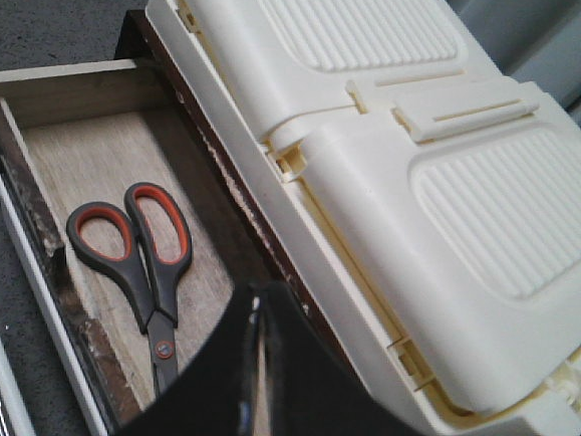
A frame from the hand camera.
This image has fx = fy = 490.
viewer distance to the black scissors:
31.7 centimetres
